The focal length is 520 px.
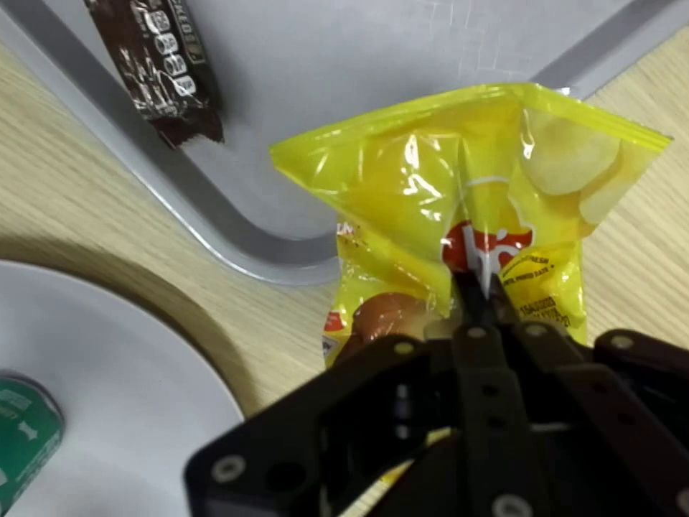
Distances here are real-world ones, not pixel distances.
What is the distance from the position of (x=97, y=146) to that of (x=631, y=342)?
245mm

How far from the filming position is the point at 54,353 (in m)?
0.295

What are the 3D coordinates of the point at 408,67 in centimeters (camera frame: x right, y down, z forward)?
(3.0, -8.9, 24.2)

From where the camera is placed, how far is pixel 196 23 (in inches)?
9.33

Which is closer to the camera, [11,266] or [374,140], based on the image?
[374,140]

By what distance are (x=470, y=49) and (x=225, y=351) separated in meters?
0.204

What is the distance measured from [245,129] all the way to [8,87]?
0.352 feet

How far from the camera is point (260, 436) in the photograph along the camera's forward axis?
9.3cm

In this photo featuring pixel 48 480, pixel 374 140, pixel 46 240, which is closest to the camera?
pixel 374 140

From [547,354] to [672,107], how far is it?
20.7cm

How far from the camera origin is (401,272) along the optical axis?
0.548ft

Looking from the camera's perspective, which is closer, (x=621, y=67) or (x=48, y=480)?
(x=621, y=67)

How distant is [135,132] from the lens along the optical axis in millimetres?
243

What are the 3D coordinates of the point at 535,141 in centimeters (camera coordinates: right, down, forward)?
(5.4, -3.3, 14.3)

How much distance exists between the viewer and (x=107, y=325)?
0.941 ft

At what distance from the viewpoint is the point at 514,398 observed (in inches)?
3.60

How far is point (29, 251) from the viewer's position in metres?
0.279

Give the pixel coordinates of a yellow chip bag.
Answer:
(413,165)
